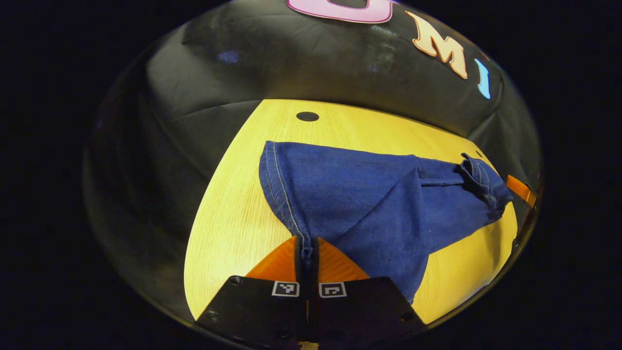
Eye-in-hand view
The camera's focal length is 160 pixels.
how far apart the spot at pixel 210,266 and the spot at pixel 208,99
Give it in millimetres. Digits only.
508
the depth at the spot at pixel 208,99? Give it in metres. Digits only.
0.354
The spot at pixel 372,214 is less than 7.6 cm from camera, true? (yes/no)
no
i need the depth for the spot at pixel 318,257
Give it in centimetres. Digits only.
10.1
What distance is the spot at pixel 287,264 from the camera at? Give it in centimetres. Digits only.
9.0
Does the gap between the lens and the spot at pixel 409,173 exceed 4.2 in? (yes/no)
yes
